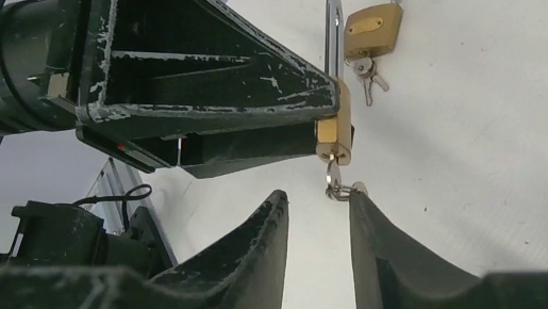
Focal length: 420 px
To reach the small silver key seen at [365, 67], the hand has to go right.
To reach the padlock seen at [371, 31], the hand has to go right.
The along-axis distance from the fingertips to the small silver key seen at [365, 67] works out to 20.6 centimetres.
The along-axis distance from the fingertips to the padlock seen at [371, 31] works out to 23.1 centimetres.
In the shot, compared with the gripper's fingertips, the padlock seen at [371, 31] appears higher.
